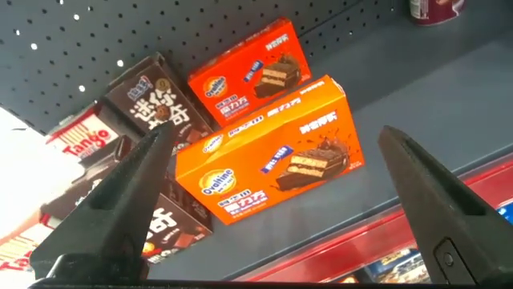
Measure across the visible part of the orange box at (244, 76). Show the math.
Physical size ≈ 17.1 cm
Endpoints: (202, 101), (300, 45)
Size in the image = √((300 − 202)² + (101 − 45)²) = 113 px
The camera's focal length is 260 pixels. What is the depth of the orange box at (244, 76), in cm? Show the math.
Distance from the camera = focal length × physical size ÷ size in the image = 260 × 17.1 ÷ 113 = 39.3 cm
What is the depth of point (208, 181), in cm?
25.7
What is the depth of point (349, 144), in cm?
25.9
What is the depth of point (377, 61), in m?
0.386
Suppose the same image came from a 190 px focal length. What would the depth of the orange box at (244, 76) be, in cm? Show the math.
Distance from the camera = focal length × physical size ÷ size in the image = 190 × 17.1 ÷ 113 = 28.8 cm
